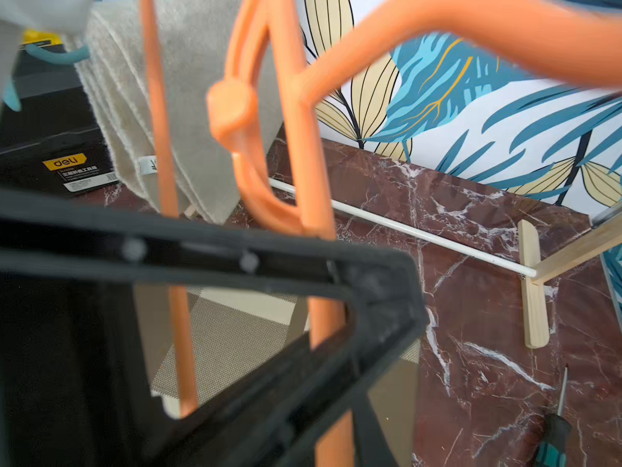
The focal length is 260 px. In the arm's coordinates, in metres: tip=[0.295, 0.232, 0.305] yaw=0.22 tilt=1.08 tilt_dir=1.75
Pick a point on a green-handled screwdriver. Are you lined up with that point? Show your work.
Green-handled screwdriver: pixel (551, 451)
Spot straight below the gripper: (315, 415)
Offset right in the image ~ 0.285 m
Offset up in the image ~ -0.031 m
Image right, in the arm's axes = (cos(yaw), sin(yaw)) = (cos(0.22), sin(0.22)) = (0.976, 0.218)
Image up, in the arm's axes = (-sin(yaw), cos(yaw)) = (-0.218, 0.976)
Move = offset right * image right + offset up * image up = 0.285 * (0.976, 0.218) + (-0.031) * (-0.218, 0.976) = (0.285, 0.032) m
Goal = tip + move = (0.295, 0.232) + (0.285, 0.032) = (0.580, 0.264) m
Distance to move = sqrt(0.285**2 + 0.032**2) = 0.287 m
Lined up (within 0.02 m)? 0.287 >= 0.02, so no
